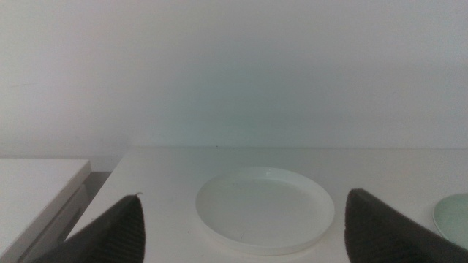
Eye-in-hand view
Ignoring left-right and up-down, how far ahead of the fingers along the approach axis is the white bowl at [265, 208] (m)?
0.296 m
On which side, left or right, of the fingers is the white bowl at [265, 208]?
right
